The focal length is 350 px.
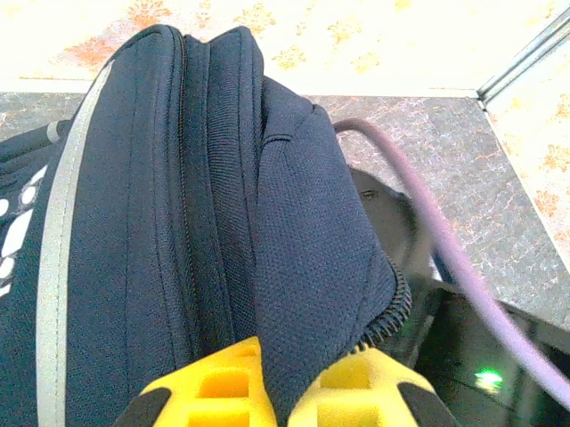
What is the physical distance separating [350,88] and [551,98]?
40.3cm

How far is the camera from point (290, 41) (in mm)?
524

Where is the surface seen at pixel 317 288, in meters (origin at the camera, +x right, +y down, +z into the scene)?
(0.007, 0.015, 0.069)

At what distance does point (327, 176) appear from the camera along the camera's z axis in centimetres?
8.6

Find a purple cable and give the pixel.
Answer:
[445, 248]

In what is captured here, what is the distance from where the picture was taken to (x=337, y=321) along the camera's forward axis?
0.065m

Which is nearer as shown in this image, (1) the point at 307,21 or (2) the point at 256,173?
(2) the point at 256,173

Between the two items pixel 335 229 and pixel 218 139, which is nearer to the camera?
pixel 335 229

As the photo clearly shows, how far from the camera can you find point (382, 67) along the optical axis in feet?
2.067

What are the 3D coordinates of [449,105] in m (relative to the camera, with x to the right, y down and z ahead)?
(0.337, -0.218, 0.694)

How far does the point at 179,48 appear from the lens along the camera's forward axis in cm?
12.9

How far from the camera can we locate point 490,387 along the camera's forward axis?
5.99 inches

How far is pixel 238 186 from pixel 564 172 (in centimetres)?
79.4

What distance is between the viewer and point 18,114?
42.9 centimetres

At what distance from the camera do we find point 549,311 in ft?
1.814

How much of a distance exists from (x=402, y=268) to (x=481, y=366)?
0.242 ft

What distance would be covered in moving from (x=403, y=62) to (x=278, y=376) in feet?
2.247

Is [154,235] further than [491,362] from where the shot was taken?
No
